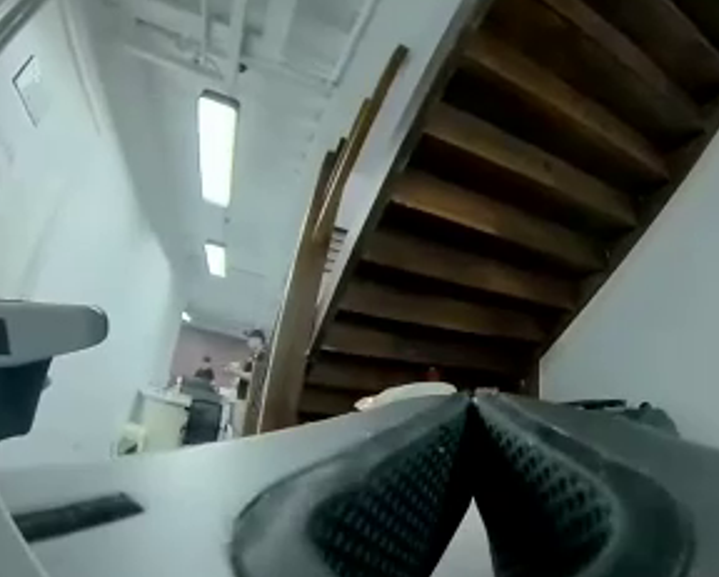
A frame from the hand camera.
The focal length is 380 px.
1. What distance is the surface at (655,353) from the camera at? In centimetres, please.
132.4 centimetres
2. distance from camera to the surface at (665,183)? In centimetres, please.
127.7 centimetres
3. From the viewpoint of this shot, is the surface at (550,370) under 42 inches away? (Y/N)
N
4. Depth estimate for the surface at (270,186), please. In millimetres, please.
3031 millimetres
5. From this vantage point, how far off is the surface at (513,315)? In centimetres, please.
189.5 centimetres
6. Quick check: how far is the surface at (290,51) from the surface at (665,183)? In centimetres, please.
194.1 centimetres
